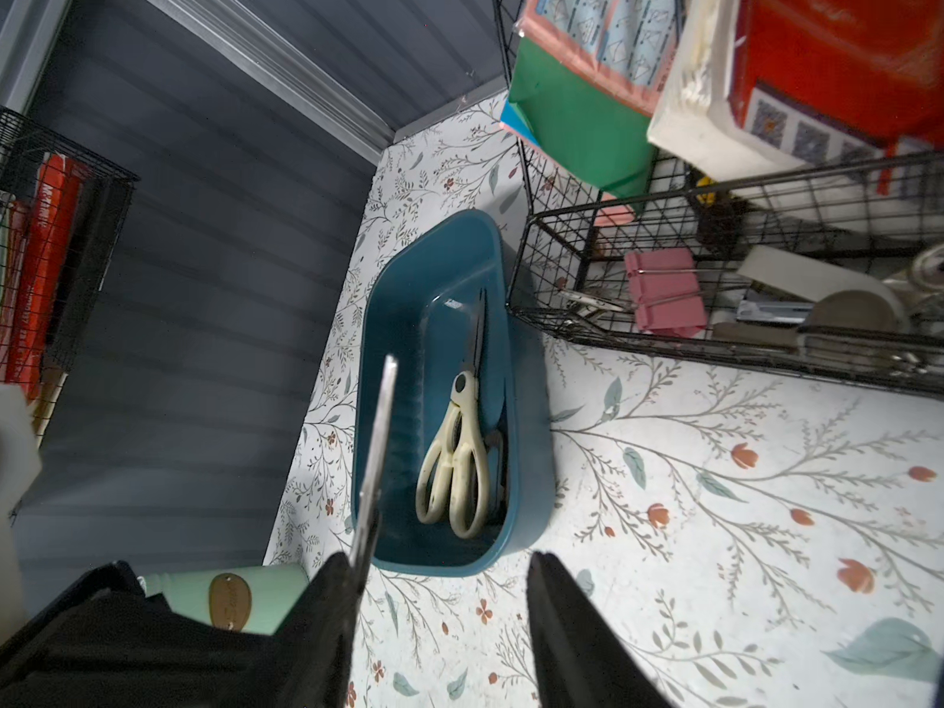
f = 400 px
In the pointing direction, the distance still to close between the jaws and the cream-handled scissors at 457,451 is 7.5in.
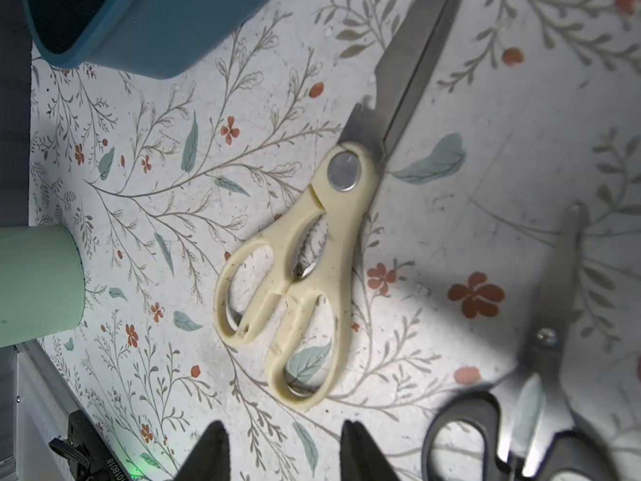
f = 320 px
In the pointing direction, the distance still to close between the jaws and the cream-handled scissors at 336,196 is 2.8in.
